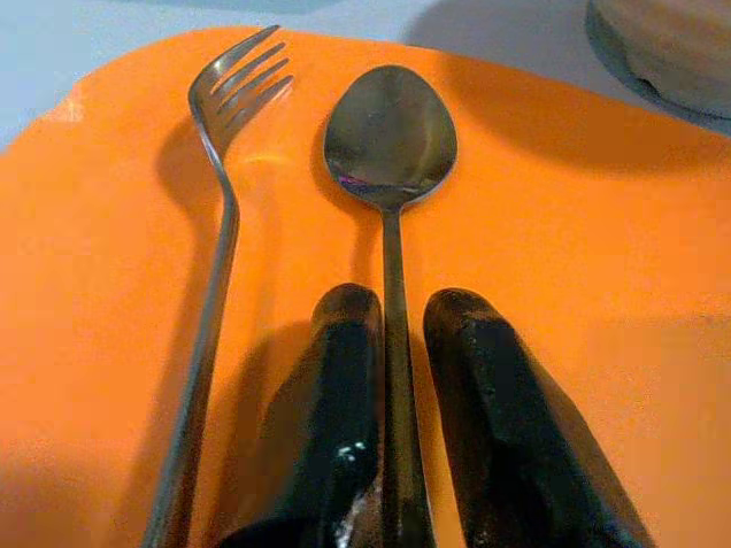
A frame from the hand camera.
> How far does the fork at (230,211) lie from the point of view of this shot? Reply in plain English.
I'd estimate 12.6 cm.
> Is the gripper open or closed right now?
Slightly open
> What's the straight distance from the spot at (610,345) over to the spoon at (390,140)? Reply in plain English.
It's about 8.1 cm.
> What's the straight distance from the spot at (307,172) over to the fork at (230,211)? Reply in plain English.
They're about 2.5 cm apart.
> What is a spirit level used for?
A spirit level is used to check whether a surface is perfectly horizontal or vertical.
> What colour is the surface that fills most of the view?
Orange
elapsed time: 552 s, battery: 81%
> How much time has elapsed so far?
The elapsed time is 552 seconds.
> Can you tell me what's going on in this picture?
Two dark gripper fingers are on either side of a metal spoon's handle, with a fork lying to the left on an orange surface and part of a rounded beige object at the top right.
